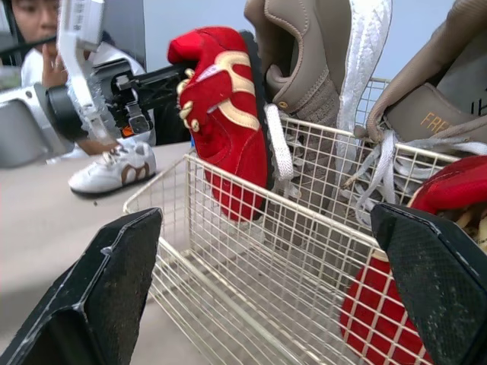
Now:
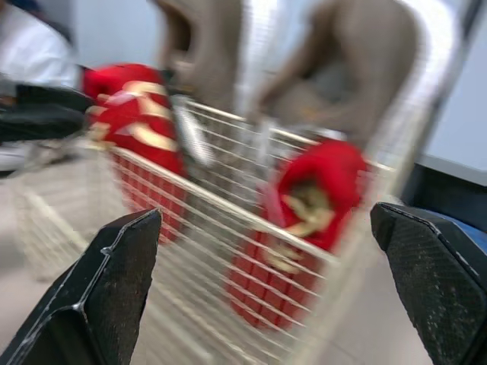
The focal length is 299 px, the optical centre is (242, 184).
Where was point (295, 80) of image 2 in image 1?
[420, 87]
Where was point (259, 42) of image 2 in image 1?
[369, 48]
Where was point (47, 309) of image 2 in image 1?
on the gripper
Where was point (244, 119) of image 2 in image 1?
[353, 133]
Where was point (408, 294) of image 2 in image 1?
on the gripper
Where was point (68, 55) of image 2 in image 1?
hidden
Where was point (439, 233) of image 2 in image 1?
on the gripper
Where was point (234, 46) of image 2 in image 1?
[342, 56]
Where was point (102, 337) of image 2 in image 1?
on the gripper
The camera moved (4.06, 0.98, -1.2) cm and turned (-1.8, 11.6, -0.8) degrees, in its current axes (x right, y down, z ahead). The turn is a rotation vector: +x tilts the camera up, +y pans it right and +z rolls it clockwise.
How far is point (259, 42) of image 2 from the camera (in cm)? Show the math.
Same point in image 1: (369, 48)
Lens distortion: small
Without the rotation = (369, 48) rotated by (1.8, -11.6, 0.8) degrees = (305, 47)
Disparity in x = 305 - 259 = 46 px
Pixels from centre = 305 - 242 = 63 px
Depth = (focal length * move right - pixels from centre * move ahead) / disparity = (299 * 4.06 - 63 * (-1.2)) / 46 = (1213.94 - (-75.6)) / 46 = 1289.54 / 46 = 28.0 cm
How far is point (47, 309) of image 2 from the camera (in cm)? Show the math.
Same point in image 1: it moves with the camera, so can't triangulate
Depth ~ 5.6 cm
